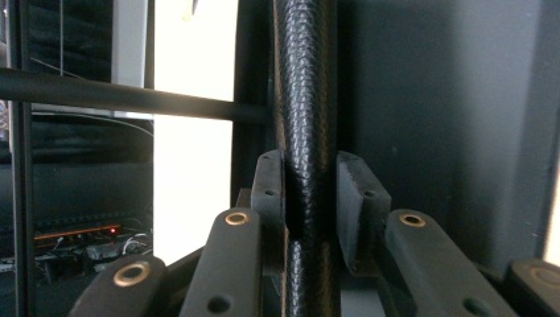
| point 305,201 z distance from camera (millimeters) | 96 |
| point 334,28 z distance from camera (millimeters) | 106 |
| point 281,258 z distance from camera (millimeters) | 81 |
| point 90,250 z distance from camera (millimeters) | 1474 |
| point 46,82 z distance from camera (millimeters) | 110 |
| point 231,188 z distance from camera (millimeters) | 189 |
